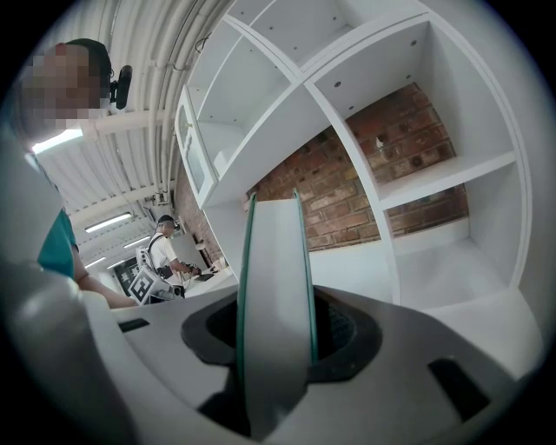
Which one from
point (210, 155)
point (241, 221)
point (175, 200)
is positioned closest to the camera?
point (210, 155)

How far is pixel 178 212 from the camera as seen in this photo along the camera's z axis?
9.821 ft

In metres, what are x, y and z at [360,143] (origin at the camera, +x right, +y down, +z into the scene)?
(0.282, -0.271, 0.382)

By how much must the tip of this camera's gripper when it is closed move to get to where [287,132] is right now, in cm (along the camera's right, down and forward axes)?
(3.0, -30.5, 22.7)

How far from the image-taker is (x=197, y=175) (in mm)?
555

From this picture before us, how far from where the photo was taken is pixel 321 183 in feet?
1.739

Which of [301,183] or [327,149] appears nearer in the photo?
[327,149]

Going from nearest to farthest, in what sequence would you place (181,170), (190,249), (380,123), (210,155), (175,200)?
(380,123) → (210,155) → (181,170) → (190,249) → (175,200)

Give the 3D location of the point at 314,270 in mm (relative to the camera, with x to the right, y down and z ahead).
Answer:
(143, 210, 522)

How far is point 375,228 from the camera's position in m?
0.444

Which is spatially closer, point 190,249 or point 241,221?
point 241,221

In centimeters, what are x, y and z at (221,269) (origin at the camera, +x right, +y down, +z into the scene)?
(-73.1, 61.9, 151.9)

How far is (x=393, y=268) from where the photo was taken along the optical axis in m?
0.182

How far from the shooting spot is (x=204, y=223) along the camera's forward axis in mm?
1714

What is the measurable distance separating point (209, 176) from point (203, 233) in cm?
177.9

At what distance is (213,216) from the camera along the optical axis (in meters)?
0.675

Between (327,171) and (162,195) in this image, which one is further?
(162,195)

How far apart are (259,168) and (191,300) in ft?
1.683

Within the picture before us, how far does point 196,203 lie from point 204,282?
108.8 cm

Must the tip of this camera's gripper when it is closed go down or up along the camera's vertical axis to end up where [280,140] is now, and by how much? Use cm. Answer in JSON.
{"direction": "up", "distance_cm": 29.6}

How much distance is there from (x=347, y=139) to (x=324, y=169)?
0.343 metres

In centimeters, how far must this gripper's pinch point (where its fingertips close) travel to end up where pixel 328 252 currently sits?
47.5

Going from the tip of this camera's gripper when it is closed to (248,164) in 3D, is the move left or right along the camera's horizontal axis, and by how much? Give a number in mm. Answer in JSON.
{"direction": "left", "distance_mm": 104}

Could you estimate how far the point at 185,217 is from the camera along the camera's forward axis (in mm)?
2542

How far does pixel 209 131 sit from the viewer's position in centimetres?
46.9

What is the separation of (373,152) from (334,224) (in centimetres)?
32.3

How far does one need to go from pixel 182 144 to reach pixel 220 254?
1430mm
